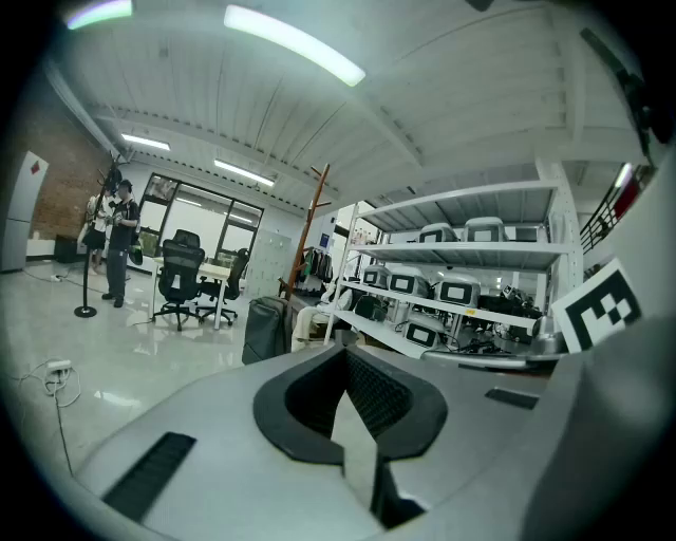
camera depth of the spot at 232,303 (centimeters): 281.1
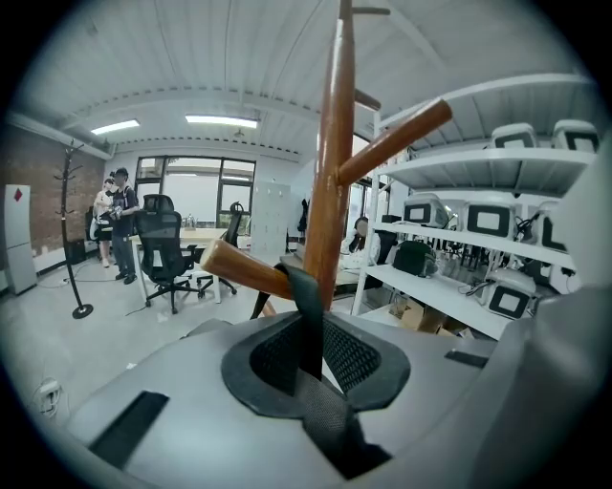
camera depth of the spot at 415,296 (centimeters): 69.9
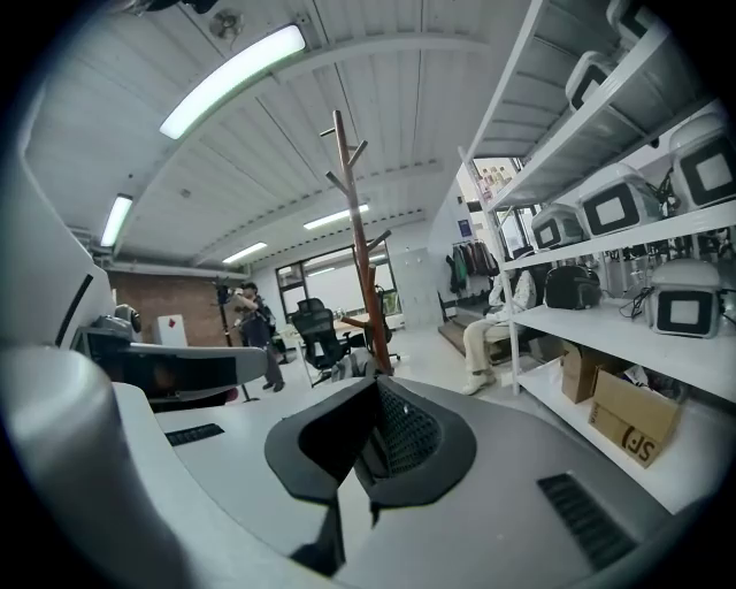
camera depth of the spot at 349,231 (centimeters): 421.8
